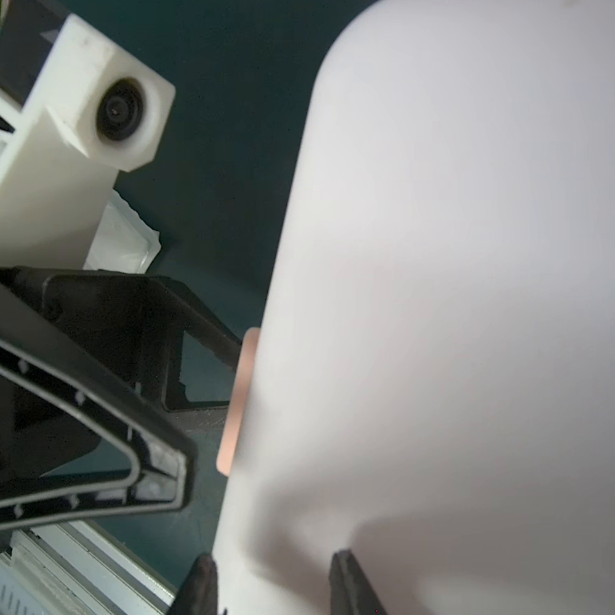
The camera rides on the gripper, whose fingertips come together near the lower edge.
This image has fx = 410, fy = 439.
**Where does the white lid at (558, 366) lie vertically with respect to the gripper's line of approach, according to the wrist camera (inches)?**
2 up

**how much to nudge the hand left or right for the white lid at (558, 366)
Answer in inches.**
2 right

